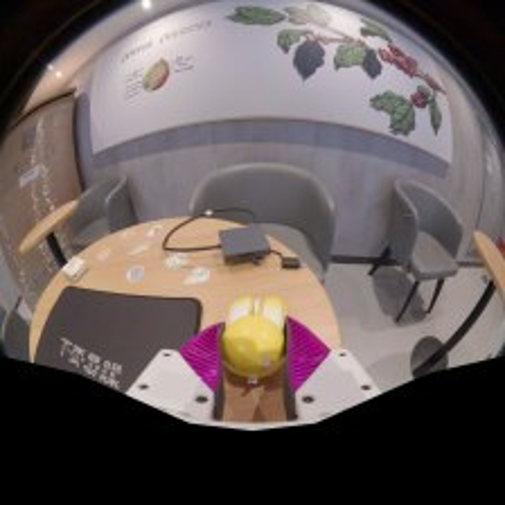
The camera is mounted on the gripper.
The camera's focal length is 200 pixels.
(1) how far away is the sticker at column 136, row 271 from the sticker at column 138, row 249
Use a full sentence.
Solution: The real-world distance between the sticker at column 138, row 249 and the sticker at column 136, row 271 is approximately 75 mm.
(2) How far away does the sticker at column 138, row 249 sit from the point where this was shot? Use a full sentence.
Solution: Seen from the camera, the sticker at column 138, row 249 lies at a depth of 350 mm.
